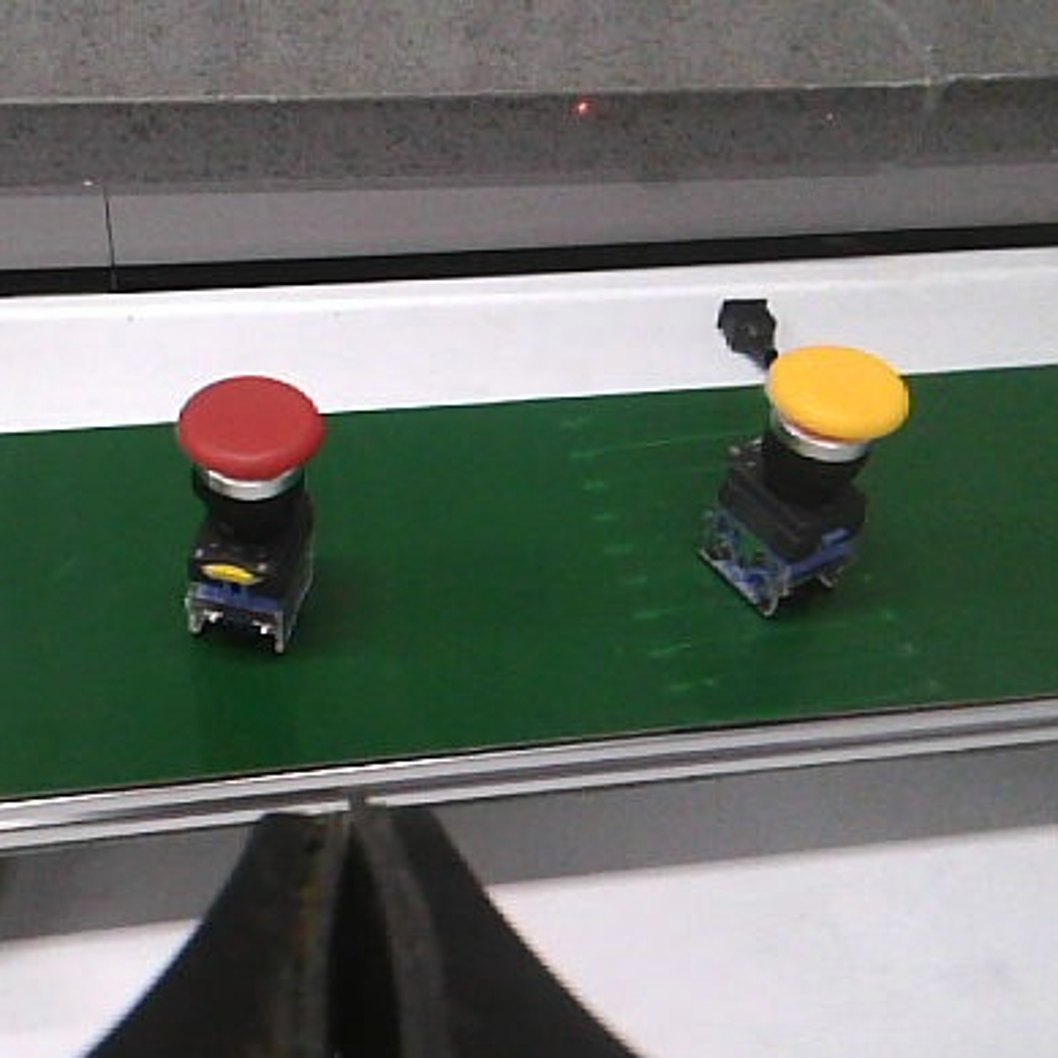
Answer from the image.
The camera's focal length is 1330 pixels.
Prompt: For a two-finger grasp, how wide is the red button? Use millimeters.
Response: 37

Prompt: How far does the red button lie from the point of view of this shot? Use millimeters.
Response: 344

